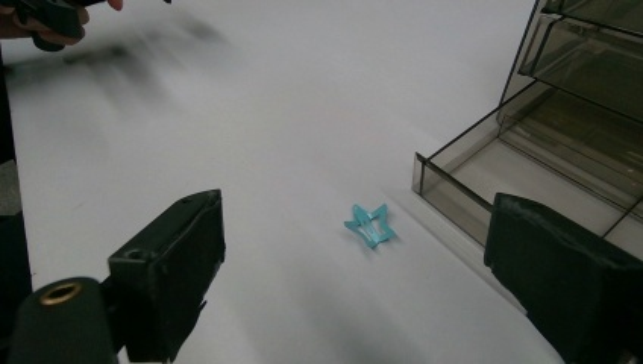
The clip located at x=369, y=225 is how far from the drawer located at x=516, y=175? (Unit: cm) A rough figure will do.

9 cm

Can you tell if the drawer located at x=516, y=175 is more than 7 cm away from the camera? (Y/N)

Y

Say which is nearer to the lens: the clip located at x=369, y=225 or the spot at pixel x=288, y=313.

the spot at pixel x=288, y=313

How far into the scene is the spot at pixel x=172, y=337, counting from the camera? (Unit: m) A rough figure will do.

0.06 m

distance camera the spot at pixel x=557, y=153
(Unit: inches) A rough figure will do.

7 in

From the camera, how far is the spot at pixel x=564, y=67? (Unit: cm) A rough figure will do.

16 cm

